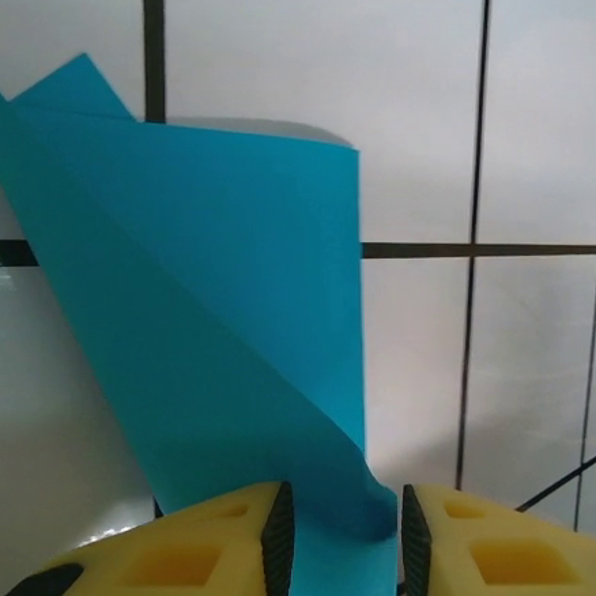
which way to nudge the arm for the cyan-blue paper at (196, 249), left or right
left

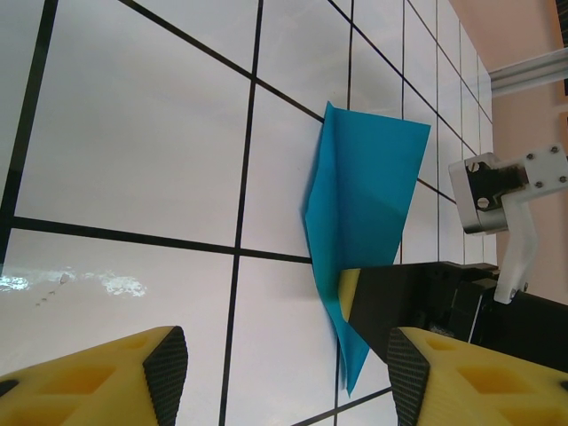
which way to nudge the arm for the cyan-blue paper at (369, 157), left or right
right

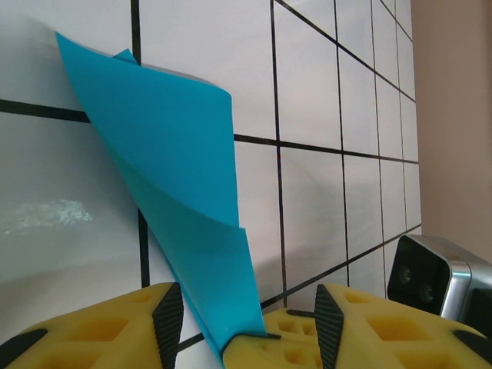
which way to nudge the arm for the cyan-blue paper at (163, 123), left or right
left

